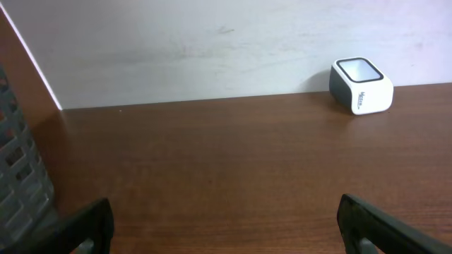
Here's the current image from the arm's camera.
What distance lies between the grey perforated plastic basket @ (25, 183) and the tips of the gripper?
Answer:
Roughly 28.3 cm.
